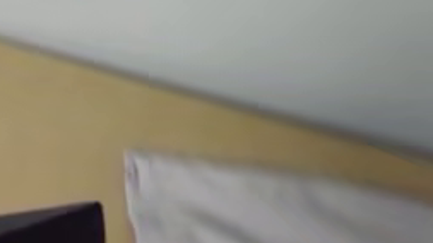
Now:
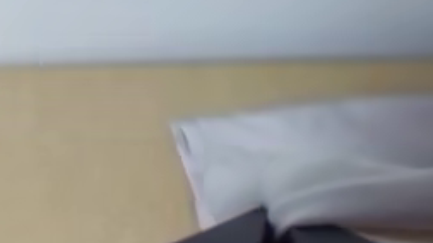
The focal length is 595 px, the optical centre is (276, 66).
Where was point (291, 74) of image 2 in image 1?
[266, 131]
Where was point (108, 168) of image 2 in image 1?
[43, 180]
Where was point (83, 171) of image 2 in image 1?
[15, 175]
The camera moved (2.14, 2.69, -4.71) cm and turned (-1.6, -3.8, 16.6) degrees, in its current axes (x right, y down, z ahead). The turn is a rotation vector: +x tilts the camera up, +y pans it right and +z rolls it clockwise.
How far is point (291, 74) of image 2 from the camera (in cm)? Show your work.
Same point in image 1: (266, 131)
Lens distortion: small
Corrected for the turn = (266, 131) rotated by (1.6, 3.8, -16.6) degrees = (322, 109)
Parallax in y = 109 − 74 = 35 px
Pixels from centre = 109 − 66 = 43 px
Depth = (focal length × move down − pixels from centre × move ahead) ÷ parallax = (595 × 2.69 − 43 × (-4.71)) ÷ 35 = (1600.55 − (-202.53)) ÷ 35 = 1803.08 ÷ 35 = 51.5 cm
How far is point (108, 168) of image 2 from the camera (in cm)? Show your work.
Same point in image 1: (43, 180)
Lens distortion: too large to triangulate
Depth by eye ≈ 42.7 cm
